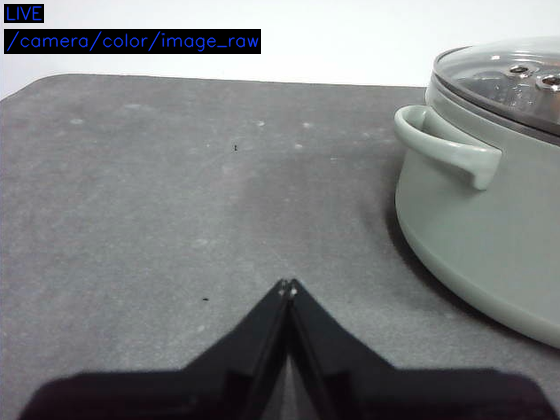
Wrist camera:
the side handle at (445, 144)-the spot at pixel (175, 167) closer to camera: The side handle at (445, 144).
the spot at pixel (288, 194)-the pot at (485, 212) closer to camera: The pot at (485, 212).
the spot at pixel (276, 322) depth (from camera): 9.9 centimeters.
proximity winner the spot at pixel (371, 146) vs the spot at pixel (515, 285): The spot at pixel (515, 285).
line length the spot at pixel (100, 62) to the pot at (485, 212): 68.0 centimeters.
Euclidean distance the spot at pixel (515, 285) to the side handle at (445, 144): 9.4 centimeters.
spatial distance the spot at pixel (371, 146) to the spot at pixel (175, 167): 23.9 centimeters.
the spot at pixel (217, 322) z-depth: 26.3 centimeters.
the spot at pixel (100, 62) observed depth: 69.9 centimeters.
